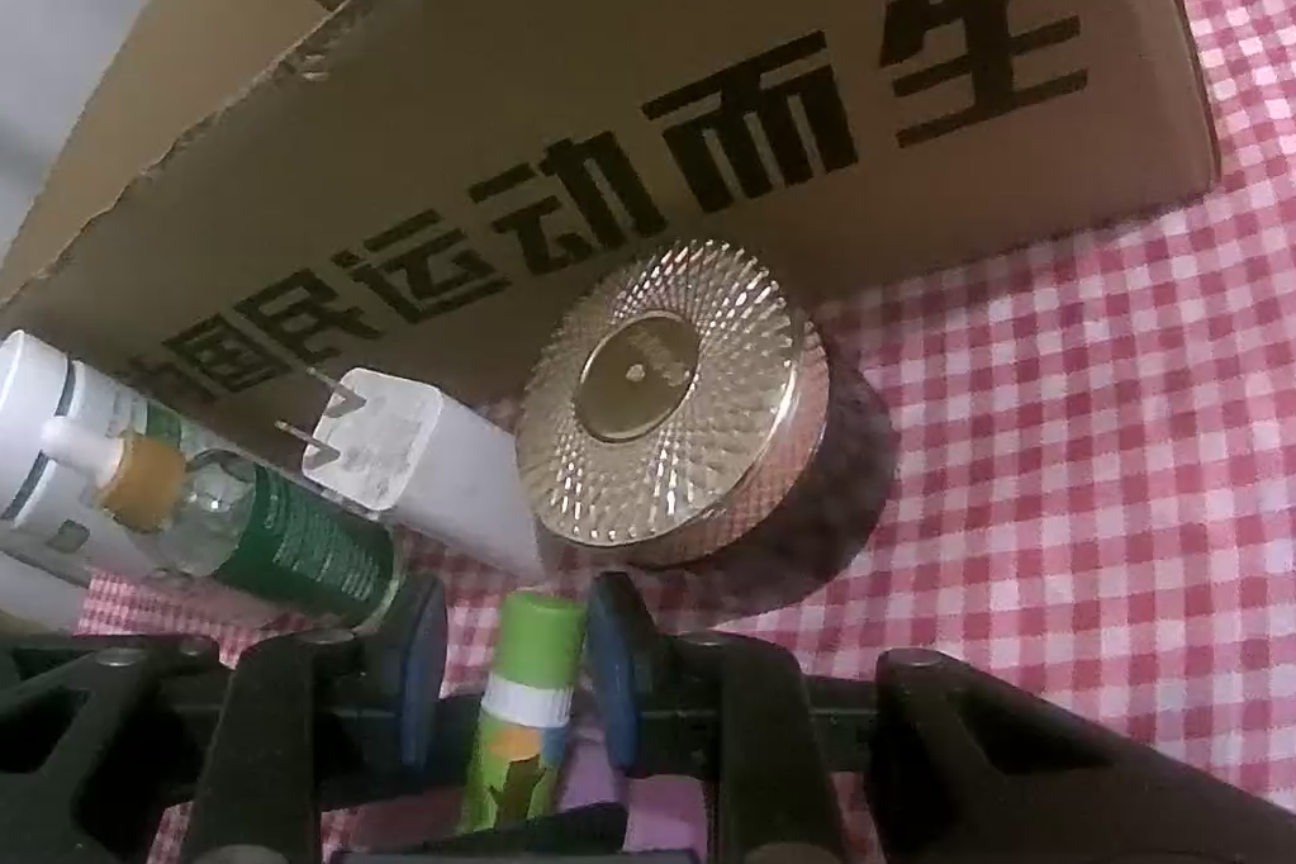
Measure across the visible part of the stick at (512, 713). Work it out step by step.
Actual size ≈ 1.4 cm
Edge pixels: (481, 707), (570, 726)
Size in pixels = √((570 - 481)² + (726 - 707)²) = 91 px
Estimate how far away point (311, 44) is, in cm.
13.6
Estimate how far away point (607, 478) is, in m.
0.15
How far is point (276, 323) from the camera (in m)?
0.22
